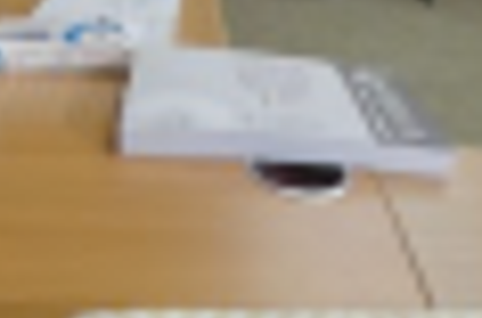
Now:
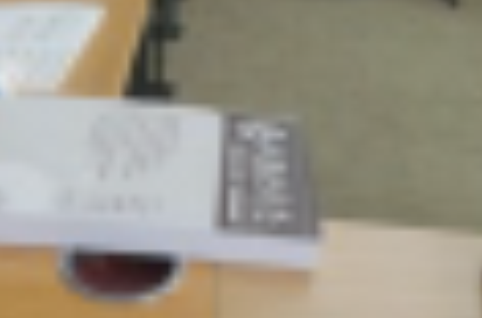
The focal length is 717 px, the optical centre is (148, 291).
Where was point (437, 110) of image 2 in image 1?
[425, 98]
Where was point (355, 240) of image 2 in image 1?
[470, 158]
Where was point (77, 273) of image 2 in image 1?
[263, 178]
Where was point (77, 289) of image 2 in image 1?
[267, 190]
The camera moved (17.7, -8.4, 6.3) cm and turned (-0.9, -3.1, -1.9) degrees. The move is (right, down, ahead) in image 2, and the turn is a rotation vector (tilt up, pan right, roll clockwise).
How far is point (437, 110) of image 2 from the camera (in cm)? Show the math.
Same point in image 1: (425, 98)
Lens distortion: too large to triangulate
Depth by eye: about 246.2 cm
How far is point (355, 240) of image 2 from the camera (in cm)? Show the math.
Same point in image 1: (470, 158)
Lens distortion: too large to triangulate
Depth by eye: about 52.9 cm
